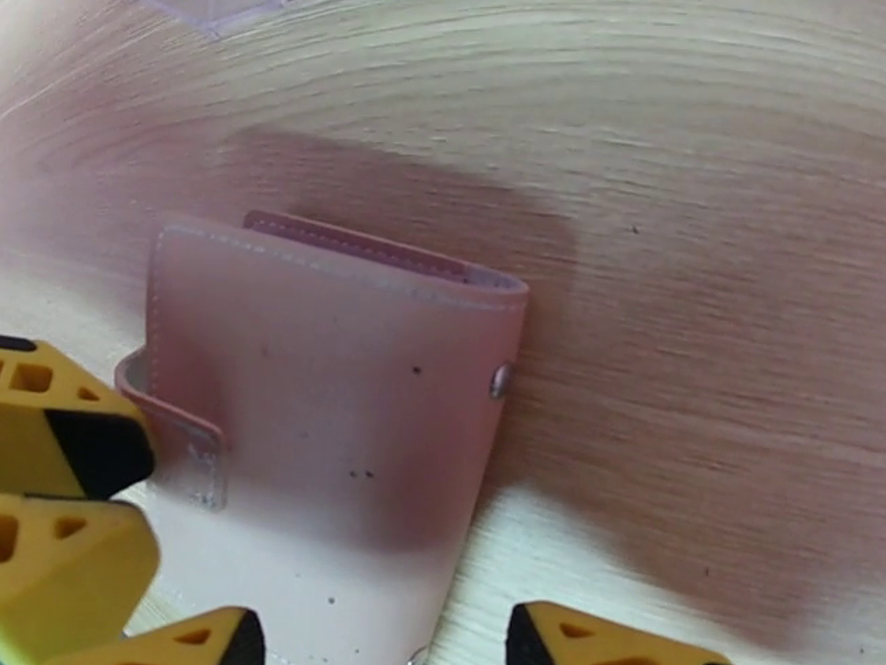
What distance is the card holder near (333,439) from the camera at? approx. 10.5 cm
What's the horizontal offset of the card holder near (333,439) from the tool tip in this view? 1.0 cm left
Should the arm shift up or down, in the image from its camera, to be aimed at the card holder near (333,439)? up
